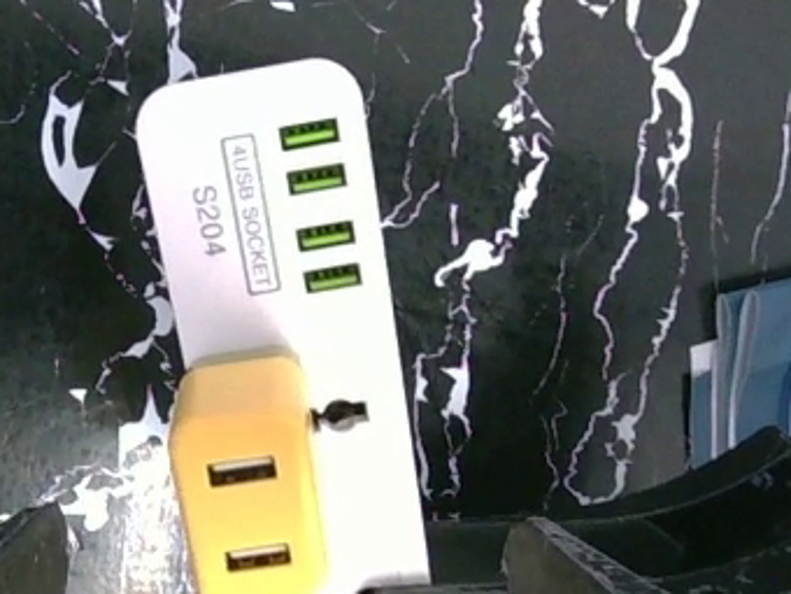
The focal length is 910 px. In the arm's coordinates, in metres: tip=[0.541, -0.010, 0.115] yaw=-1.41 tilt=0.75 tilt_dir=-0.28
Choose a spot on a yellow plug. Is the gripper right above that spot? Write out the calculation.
Yellow plug: at (240, 427)
Spot straight below the gripper: (253, 496)
Gap right in the picture ≈ -0.002 m
Gap up in the picture ≈ 0.012 m
Picture right, in the arm's axes = (cos(yaw), sin(yaw)) = (cos(-1.41), sin(-1.41)) = (0.160, -0.987)
Picture up, in the arm's axes = (-sin(yaw), cos(yaw)) = (0.987, 0.160)
Move = gap right × picture right + gap up × picture up = -0.002 × (0.160, -0.987) + 0.012 × (0.987, 0.160) = (0.012, 0.004) m
Target = tip + move = (0.541, -0.010) + (0.012, 0.004) = (0.553, -0.006) m
Length of the move = √(0.012² + 0.004²) = 0.013 m
Lined up (within 0.02 m)? 0.013 < 0.02, so yes
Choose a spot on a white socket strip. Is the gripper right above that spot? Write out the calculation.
White socket strip: at (231, 217)
Spot straight below the gripper: (253, 496)
Gap right in the picture ≈ 0.010 m (measured parallel to the ground, though from here the point appears left of the landing spot)
Gap up in the picture ≈ 0.050 m
Picture right, in the arm's axes = (cos(yaw), sin(yaw)) = (cos(-1.41), sin(-1.41)) = (0.160, -0.987)
Picture up, in the arm's axes = (-sin(yaw), cos(yaw)) = (0.987, 0.160)
Move = gap right × picture right + gap up × picture up = 0.010 × (0.160, -0.987) + 0.050 × (0.987, 0.160) = (0.051, -0.002) m
Target = tip + move = (0.541, -0.010) + (0.051, -0.002) = (0.592, -0.012) m
Length of the move = √(0.051² + (-0.002)²) = 0.051 m
Lined up (within 0.02 m)? 0.051 ≥ 0.02, so no
